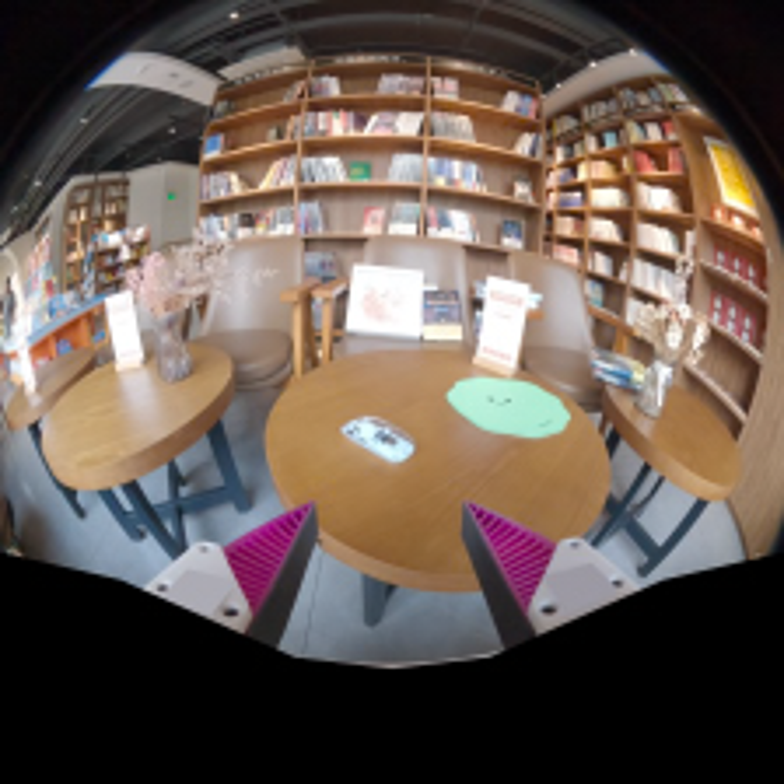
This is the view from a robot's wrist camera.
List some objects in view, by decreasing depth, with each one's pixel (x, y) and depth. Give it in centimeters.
dark book: [316, 264], 199.1 cm
dark book: [509, 229], 194.4 cm
brown leather chair: [558, 344], 127.4 cm
brown leather chair: [442, 264], 123.8 cm
brown leather chair: [264, 309], 122.4 cm
white framed picture: [383, 302], 119.5 cm
dark book: [442, 320], 118.2 cm
white sign stand: [498, 348], 69.9 cm
green placemat: [491, 404], 56.9 cm
glass vase: [173, 358], 54.2 cm

